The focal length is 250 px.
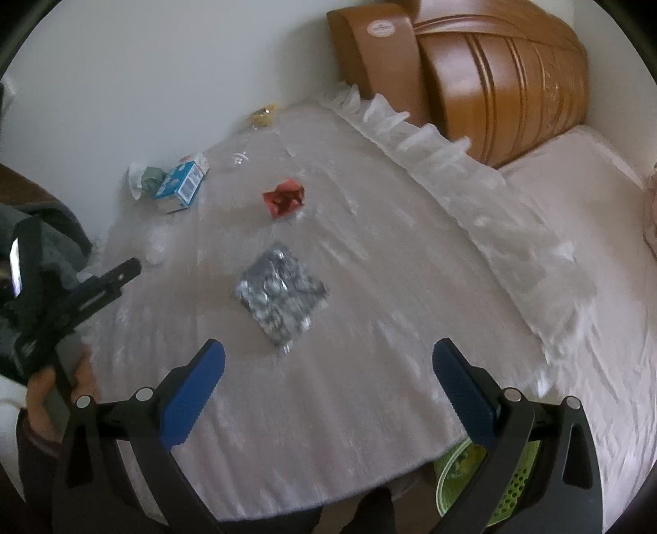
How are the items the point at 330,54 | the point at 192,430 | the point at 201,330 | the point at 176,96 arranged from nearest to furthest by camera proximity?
1. the point at 192,430
2. the point at 201,330
3. the point at 176,96
4. the point at 330,54

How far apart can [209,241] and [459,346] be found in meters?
0.311

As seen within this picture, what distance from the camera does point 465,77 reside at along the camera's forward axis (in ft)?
1.205

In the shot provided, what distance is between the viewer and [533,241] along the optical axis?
181mm

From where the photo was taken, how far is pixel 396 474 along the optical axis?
0.473 ft

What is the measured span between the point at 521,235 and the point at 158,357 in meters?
0.421

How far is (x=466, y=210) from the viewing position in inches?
8.98

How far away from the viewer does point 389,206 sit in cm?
26.1

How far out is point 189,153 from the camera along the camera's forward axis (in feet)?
1.422

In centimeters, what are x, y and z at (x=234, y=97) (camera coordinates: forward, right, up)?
(38.7, -18.2, 34.1)

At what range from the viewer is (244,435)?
184 millimetres

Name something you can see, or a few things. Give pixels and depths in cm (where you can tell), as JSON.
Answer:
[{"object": "silver foil packet", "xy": [281, 296], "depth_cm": 24.0}, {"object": "red scrap", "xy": [283, 199], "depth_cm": 26.7}, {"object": "green basket", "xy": [451, 484]}]

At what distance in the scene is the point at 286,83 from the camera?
1.329 feet

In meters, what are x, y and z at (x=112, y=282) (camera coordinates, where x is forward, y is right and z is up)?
(0.152, -0.177, -0.009)

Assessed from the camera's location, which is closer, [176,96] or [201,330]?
[201,330]

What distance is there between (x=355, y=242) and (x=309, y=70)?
0.414 metres

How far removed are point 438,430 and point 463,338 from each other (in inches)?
3.02

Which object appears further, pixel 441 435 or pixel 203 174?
pixel 203 174
